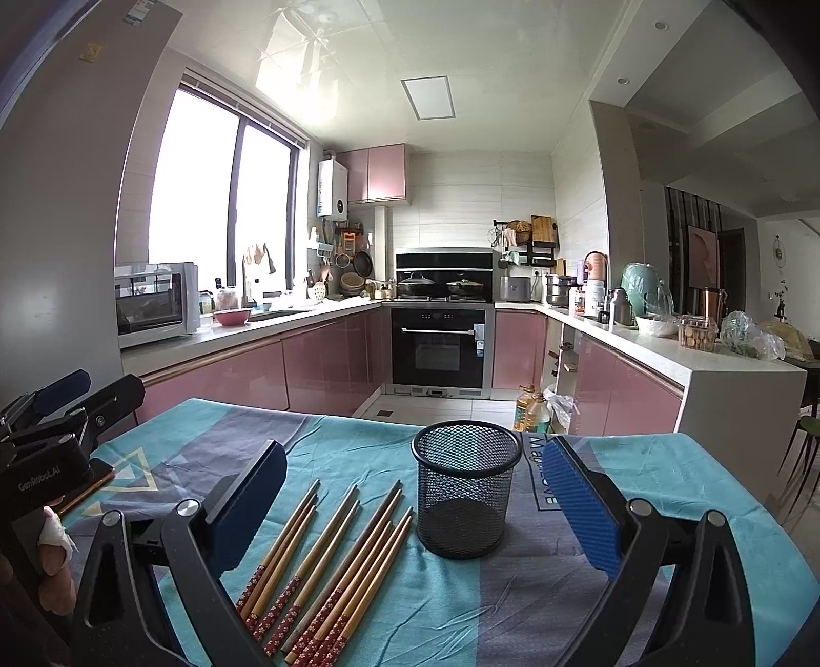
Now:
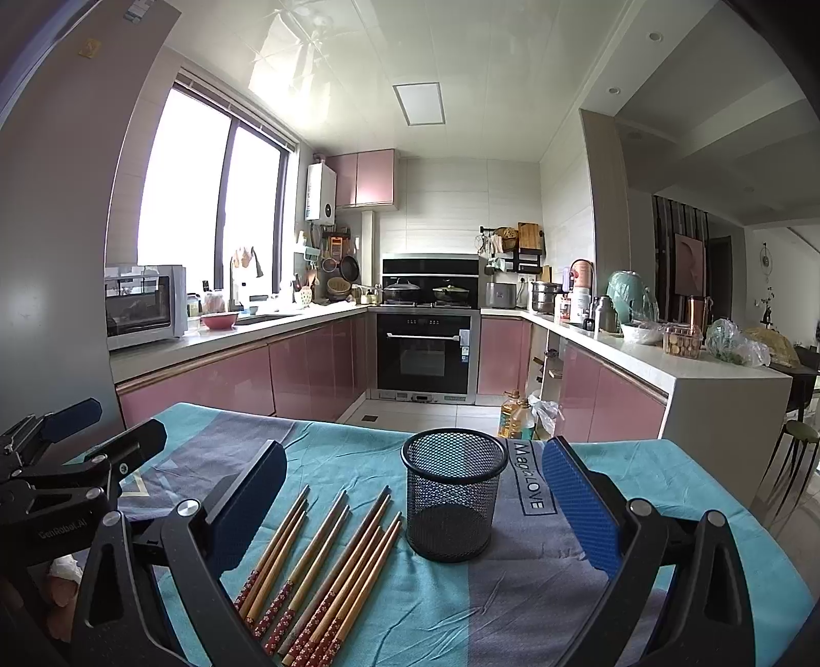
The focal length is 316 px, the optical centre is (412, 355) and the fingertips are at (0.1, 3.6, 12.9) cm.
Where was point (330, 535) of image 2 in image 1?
[339, 530]
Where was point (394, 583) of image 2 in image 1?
[404, 580]
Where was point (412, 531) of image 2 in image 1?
[423, 526]
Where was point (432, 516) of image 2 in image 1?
[444, 511]
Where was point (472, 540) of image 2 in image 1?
[484, 535]
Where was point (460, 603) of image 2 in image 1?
[471, 601]
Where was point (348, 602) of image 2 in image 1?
[355, 599]
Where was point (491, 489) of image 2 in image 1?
[505, 483]
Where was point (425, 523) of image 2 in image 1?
[437, 518]
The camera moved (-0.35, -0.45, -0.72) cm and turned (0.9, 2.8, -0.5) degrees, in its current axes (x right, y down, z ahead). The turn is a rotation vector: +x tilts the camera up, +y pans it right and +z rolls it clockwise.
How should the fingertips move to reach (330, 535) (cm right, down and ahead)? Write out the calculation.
Match in image 1: (339, 530)
Lens distortion: too large to triangulate
Estimated depth ~ 25.5 cm
Right of the camera ~ -7.7 cm
Down from the camera ~ 16.9 cm
Offset = (right, down, depth) - fingertips = (-7.7, 16.9, 25.5) - (0.1, 3.6, 12.9) = (-7.8, 13.3, 12.6) cm
Between the fingers? no
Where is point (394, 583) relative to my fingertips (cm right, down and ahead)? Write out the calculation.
Match in image 1: (404, 580)
Lens distortion: too large to triangulate
Estimated depth ~ 20.7 cm
Right of the camera ~ -1.4 cm
Down from the camera ~ 18.5 cm
Offset = (right, down, depth) - fingertips = (-1.4, 18.5, 20.7) - (0.1, 3.6, 12.9) = (-1.5, 14.9, 7.8) cm
Between the fingers? no
